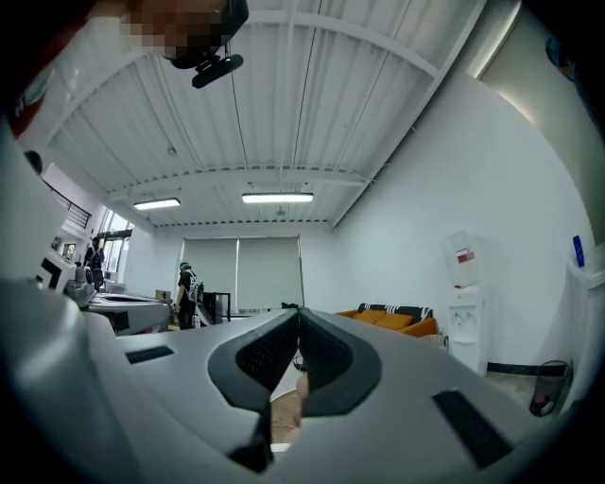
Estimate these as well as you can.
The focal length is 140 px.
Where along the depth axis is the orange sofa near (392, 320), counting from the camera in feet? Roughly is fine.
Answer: 5
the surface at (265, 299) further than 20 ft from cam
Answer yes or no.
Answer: No
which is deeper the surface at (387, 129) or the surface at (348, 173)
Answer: surface at (348, 173)
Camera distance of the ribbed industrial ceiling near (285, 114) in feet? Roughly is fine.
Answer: 4
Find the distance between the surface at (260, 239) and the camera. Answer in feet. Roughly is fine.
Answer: 12
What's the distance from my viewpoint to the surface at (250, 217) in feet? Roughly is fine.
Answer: 11
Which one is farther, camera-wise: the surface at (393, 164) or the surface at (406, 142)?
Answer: surface at (393, 164)
